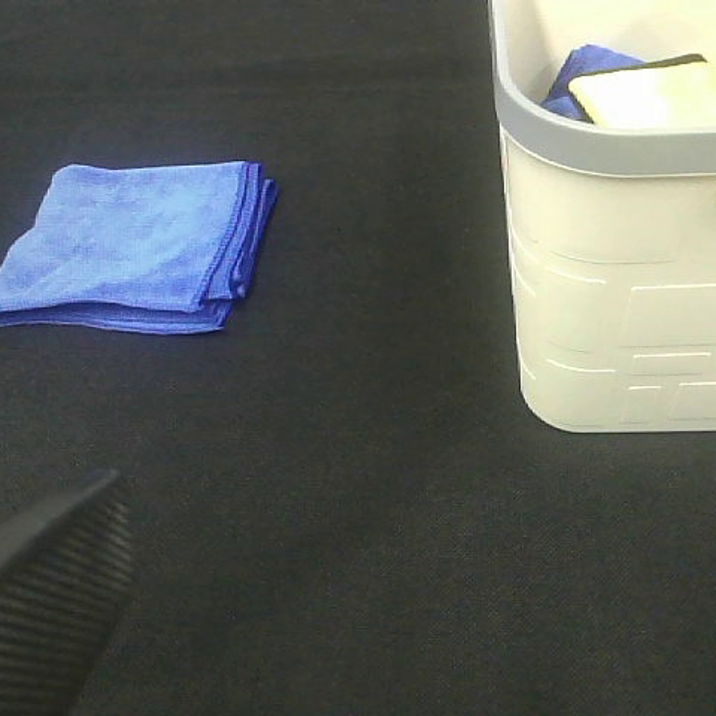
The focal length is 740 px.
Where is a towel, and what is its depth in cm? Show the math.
Pixel: (132, 249)
Edge pixels: (11, 247), (257, 247)
Size in pixels = 257 − 11 = 246 px
Actual size ≈ 17.5 cm
Distance from the camera = focal length × actual size / size in pixels = 740 × 17.5 / 246 = 52.6 cm
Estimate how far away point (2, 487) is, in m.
0.434
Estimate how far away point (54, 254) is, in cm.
53.7
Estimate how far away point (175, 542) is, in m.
0.404
